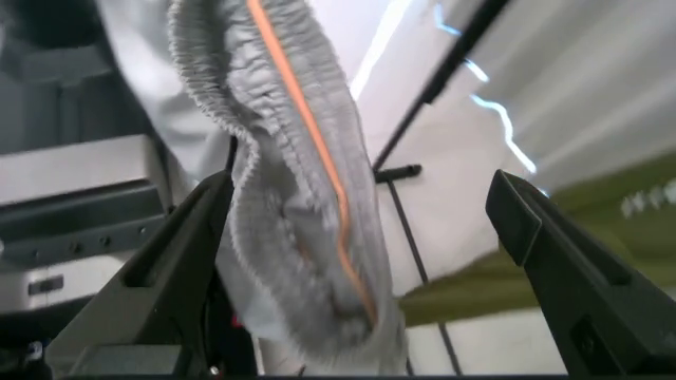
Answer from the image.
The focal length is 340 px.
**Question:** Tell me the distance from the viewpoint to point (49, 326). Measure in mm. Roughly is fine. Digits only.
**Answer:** 290

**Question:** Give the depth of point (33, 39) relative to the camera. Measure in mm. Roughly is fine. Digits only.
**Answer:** 347

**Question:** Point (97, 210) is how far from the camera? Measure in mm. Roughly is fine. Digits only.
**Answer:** 327

